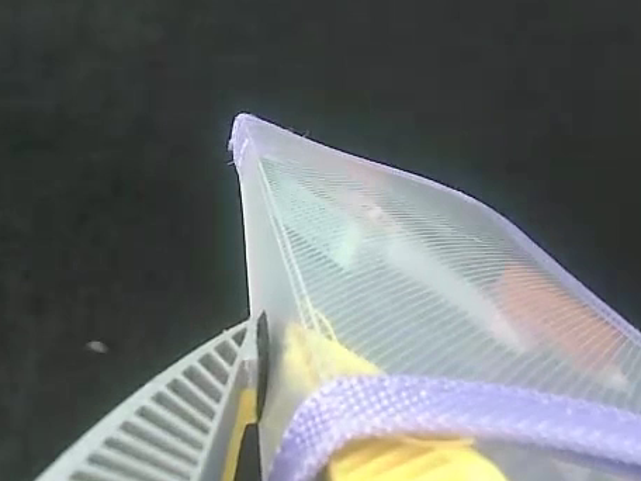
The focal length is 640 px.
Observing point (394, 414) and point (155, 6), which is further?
point (155, 6)

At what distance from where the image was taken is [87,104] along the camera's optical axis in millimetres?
292

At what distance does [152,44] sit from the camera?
0.299m

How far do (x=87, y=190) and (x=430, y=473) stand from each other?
24.1 centimetres

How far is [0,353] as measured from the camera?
275 mm

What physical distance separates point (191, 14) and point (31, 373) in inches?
6.96

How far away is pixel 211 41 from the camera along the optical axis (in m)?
0.304

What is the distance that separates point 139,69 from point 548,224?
21.1 cm

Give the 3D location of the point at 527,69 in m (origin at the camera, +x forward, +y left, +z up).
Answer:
(0.326, -0.106, 0.087)

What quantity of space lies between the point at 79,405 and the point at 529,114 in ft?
0.830

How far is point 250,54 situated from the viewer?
306 mm

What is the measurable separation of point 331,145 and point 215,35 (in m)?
0.075

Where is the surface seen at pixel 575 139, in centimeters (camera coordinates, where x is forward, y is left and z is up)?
(32.6, -13.1, 5.1)

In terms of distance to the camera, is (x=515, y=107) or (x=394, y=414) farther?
(x=515, y=107)

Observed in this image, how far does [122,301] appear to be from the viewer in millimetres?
285

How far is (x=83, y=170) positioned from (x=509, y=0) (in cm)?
22.7

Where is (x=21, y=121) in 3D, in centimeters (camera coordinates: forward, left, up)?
(28.7, 13.2, 5.3)

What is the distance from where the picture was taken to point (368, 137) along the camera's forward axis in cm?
31.0

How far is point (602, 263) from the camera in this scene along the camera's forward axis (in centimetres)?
32.1

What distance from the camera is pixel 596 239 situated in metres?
0.322
